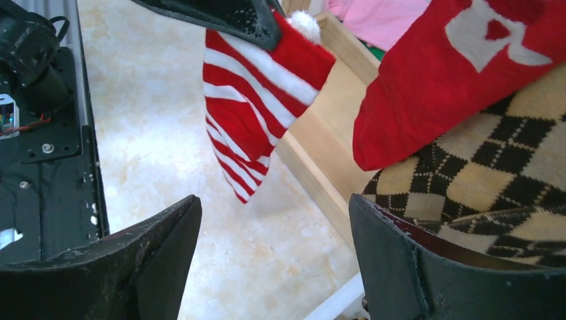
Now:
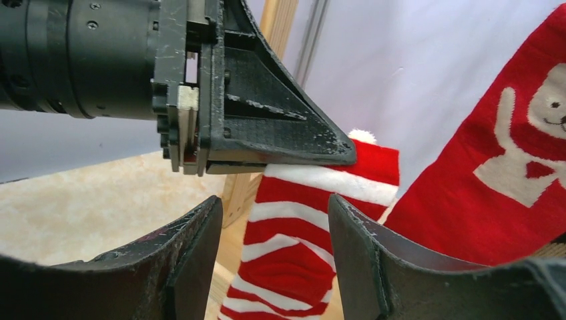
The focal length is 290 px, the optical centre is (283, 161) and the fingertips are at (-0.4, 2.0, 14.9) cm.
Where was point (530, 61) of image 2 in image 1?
out of view
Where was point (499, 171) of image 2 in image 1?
[463, 27]
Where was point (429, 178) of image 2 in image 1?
[415, 31]
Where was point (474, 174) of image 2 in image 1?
[445, 29]
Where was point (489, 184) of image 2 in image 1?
[452, 42]
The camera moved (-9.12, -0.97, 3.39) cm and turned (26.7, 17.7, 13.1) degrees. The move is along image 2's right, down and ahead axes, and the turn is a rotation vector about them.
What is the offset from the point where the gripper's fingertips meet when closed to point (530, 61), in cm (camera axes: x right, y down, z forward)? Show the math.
Match in image 1: out of view, so can't triangulate
Depth: about 14.3 cm
Right of the camera: about 12.4 cm
Down from the camera: about -5.1 cm
Offset = (right, down, depth) - fingertips = (12.4, -5.1, 14.3) - (-0.4, 2.0, 14.9) = (12.8, -7.1, -0.6) cm
Between the fingers? no
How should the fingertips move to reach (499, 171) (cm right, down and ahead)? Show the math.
Match in image 1: (463, 27)
Lens distortion: small
Without the rotation = (463, 27) rotated by (-26.7, -17.7, -13.1) degrees = (331, 156)
Disparity in x = 331 - 499 = -168 px
Pixels from centre = 331 - 283 = 48 px
Depth = (focal length * move right - pixels from centre * move ahead) / disparity = (290 * (-9.12) - 48 * 3.39) / (-168) = (-2644.8 - 162.72) / (-168) = -2807.52 / (-168) = 16.7 cm
Right of the camera: about 12.7 cm
Down from the camera: about 0.5 cm
Offset = (right, down, depth) - fingertips = (12.7, 0.5, 16.7) - (-0.4, 2.0, 14.9) = (13.1, -1.5, 1.8) cm
Between the fingers? no
